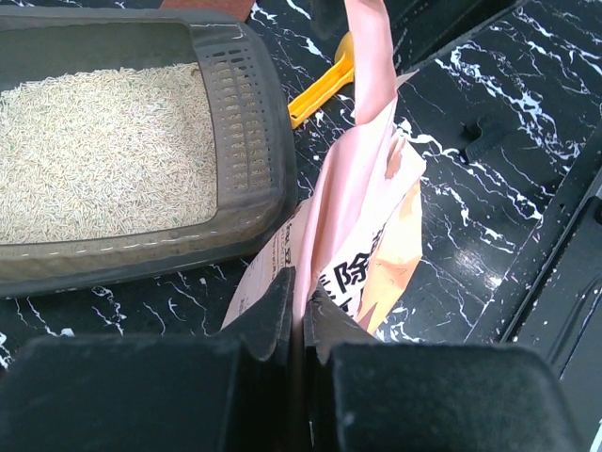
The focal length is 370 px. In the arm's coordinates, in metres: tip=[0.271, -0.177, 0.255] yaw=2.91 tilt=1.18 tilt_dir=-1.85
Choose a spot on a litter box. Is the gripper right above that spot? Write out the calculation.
Litter box: pixel (249, 141)
Spot straight below the gripper: (273, 318)
Error right in the image ≈ -0.030 m
Error up in the image ≈ 0.153 m
Image right, in the arm's axes = (cos(yaw), sin(yaw)) = (cos(2.91), sin(2.91)) = (-0.973, 0.230)
Image up, in the arm's axes = (-sin(yaw), cos(yaw)) = (-0.230, -0.973)
Move = error right × image right + error up × image up = -0.030 × (-0.973, 0.230) + 0.153 × (-0.230, -0.973) = (-0.006, -0.156) m
New position = tip + move = (0.271, -0.177) + (-0.006, -0.156) = (0.265, -0.333) m
Length of the move = √((-0.006)² + (-0.156)²) = 0.156 m
Lined up (within 0.02 m)? 0.156 ≥ 0.02, so no
